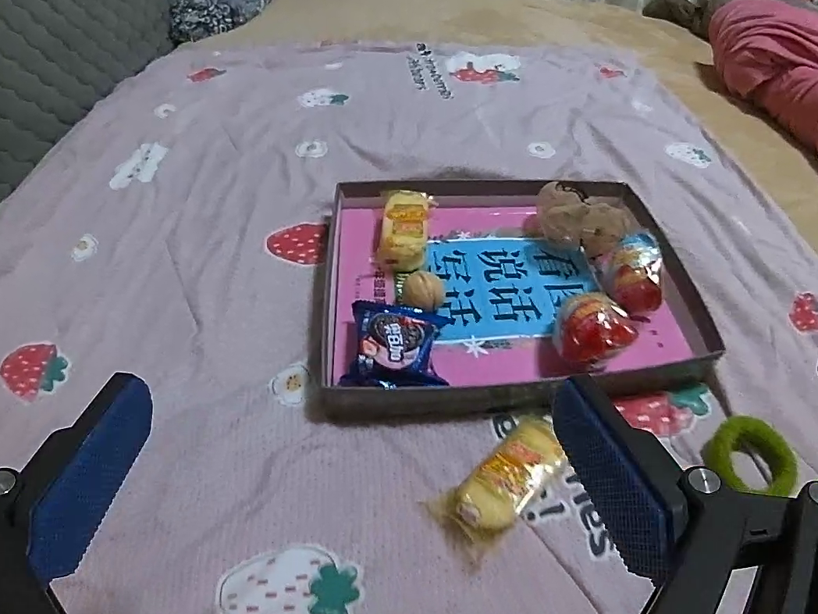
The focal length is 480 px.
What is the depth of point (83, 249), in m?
0.423
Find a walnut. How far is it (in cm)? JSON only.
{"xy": [423, 289], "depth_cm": 35.6}
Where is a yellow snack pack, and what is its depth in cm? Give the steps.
Location: (403, 226)
Endpoints: (380, 229), (428, 234)
Size in the image = √((428 − 380)² + (234 − 229)²) = 48 px
Physical size ≈ 4.1 cm
Distance = focal length × physical size / size in the image = 480 × 4.1 / 48 = 41.0 cm
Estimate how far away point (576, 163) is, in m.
0.515
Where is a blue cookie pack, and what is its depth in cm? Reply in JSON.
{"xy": [392, 344], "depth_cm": 31.8}
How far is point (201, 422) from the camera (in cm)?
29.1
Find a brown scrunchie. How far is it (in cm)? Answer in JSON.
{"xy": [575, 211], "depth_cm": 38.8}
